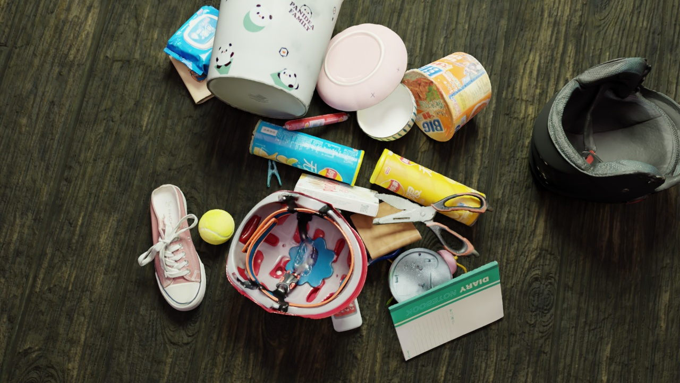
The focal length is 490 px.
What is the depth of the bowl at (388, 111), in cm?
94.9
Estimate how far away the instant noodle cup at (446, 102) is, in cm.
93.4
